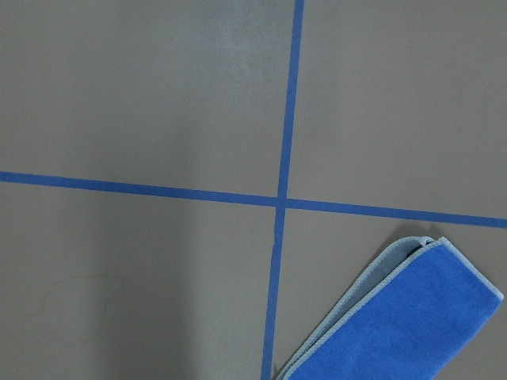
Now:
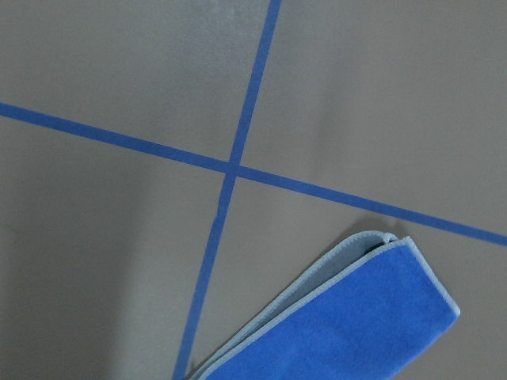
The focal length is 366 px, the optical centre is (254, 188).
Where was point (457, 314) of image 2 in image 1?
[501, 298]
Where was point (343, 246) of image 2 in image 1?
[386, 253]
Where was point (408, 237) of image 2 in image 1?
[443, 238]
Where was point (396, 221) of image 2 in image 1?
[431, 224]
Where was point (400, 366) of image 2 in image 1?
[456, 351]
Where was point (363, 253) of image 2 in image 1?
[405, 257]
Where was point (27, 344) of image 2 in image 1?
[143, 367]
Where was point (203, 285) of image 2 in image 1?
[273, 302]
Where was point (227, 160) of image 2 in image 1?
[276, 195]
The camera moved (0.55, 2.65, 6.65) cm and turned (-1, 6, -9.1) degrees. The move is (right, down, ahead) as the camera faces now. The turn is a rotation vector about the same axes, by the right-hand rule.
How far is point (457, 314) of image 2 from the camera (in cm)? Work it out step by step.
Match in image 1: (501, 298)
Lens distortion: small
Without the rotation = (501, 298) rotated by (1, -6, 9.1) degrees = (430, 317)
Shift in x = 430 - 457 = -27 px
Pixels from centre = 430 - 254 = 176 px
Depth = (focal length × move right - pixels from centre × move ahead) / shift = (366 × 0.55 - 176 × 6.65) / (-27) = (201.3 - 1170.4) / (-27) = -969.1 / (-27) = 35.9 cm
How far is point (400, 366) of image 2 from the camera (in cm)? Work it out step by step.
Match in image 1: (456, 351)
Lens distortion: small
Without the rotation = (456, 351) rotated by (1, -6, 9.1) degrees = (382, 361)
Shift in x = 382 - 400 = -18 px
Pixels from centre = 382 - 254 = 128 px
Depth = (focal length × move right - pixels from centre × move ahead) / shift = (366 × 0.55 - 128 × 6.65) / (-18) = (201.3 - 851.2) / (-18) = -649.9 / (-18) = 36.1 cm
